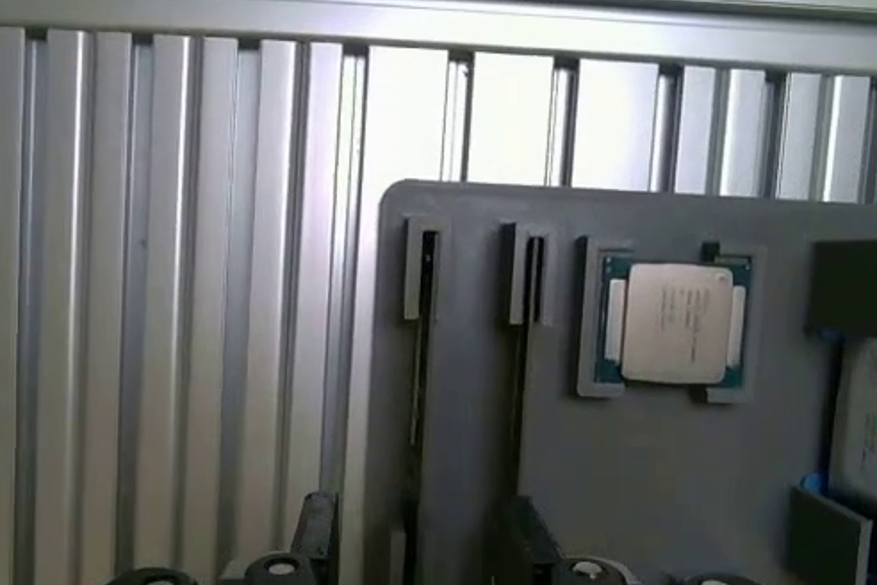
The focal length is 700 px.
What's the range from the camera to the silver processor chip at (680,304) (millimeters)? 246 millimeters, roughly.
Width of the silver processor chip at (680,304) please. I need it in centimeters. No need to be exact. That'd be about 4 centimeters.
